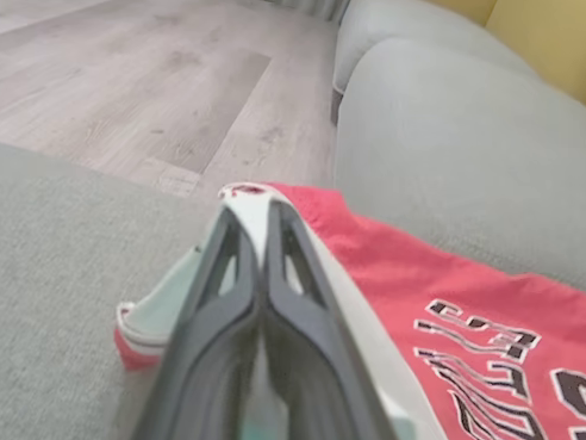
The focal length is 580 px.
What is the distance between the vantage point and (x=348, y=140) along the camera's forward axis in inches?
43.00

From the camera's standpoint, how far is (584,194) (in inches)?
27.50

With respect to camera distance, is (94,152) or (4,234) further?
(94,152)

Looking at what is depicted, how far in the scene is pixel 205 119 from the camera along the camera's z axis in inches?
59.50

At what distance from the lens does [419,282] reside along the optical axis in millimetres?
368

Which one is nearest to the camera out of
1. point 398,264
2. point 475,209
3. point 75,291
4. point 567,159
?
point 75,291

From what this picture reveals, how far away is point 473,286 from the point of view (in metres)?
0.379

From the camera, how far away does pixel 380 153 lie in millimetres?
816

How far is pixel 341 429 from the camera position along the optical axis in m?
0.067

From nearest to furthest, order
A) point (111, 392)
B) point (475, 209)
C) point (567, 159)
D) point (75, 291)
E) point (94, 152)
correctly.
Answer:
point (111, 392) < point (75, 291) < point (475, 209) < point (567, 159) < point (94, 152)

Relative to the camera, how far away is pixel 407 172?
0.705 metres

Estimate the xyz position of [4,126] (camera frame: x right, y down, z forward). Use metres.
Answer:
(-0.584, -0.188, 1.129)

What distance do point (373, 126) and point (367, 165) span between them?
0.131 meters

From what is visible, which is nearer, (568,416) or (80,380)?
(80,380)

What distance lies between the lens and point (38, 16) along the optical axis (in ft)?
5.951

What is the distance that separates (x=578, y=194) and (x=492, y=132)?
180 mm

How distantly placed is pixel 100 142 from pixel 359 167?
610 millimetres

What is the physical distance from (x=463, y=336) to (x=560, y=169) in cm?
50.5

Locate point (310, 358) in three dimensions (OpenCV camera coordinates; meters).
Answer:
(0.002, 0.017, 0.076)

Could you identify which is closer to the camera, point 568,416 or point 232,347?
point 232,347

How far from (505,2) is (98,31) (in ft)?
5.462

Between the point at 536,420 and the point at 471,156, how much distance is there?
1.611 feet

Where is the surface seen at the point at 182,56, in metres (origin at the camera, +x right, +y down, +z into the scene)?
(-0.373, -0.553, 1.913)
